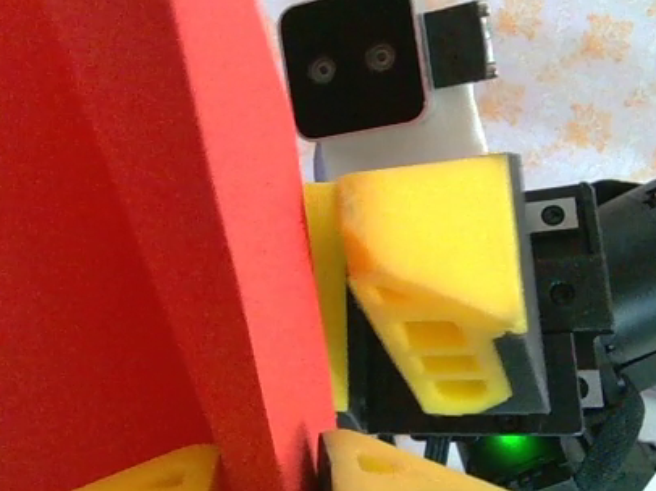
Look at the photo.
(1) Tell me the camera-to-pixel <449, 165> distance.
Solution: About 4.5in
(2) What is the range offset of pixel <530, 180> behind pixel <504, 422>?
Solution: About 21.2in
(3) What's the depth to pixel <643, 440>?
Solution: About 11.4in
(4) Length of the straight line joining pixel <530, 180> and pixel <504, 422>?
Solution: About 22.7in
